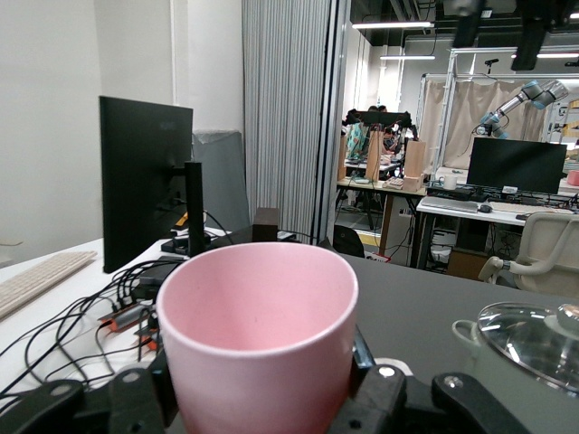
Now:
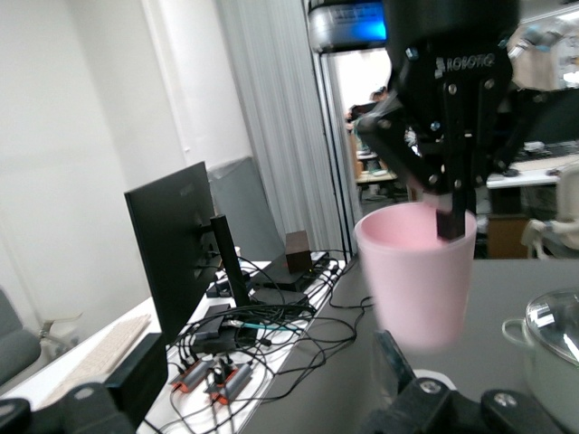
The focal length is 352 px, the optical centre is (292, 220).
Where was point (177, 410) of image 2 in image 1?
[101, 346]
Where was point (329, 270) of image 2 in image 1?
hidden
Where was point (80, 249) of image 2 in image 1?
[39, 178]
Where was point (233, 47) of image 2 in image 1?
[250, 18]
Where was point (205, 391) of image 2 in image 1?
[136, 333]
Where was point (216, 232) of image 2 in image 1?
[188, 178]
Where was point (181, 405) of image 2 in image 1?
[106, 342]
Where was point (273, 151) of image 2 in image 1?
[264, 132]
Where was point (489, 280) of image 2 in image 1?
[445, 293]
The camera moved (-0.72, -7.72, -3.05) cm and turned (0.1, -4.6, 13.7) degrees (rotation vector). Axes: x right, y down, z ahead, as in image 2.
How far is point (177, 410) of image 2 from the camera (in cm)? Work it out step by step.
Same point in image 1: (101, 346)
Lens distortion: small
Corrected for the turn = (101, 346) rotated by (-0.1, 4.6, -13.7) degrees = (169, 379)
Shift in y = 379 - 410 = -31 px
Pixels from centre = 379 - 220 = 159 px
Depth = (focal length * move down - pixels from centre * move ahead) / shift = (352 * (-7.72) - 159 * (-3.05)) / (-31) = (-2717.44 - (-484.95)) / (-31) = -2232.49 / (-31) = 72.0 cm
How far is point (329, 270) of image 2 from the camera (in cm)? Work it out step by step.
Same point in image 1: hidden, so can't triangulate
Depth by eye ≈ 117.9 cm
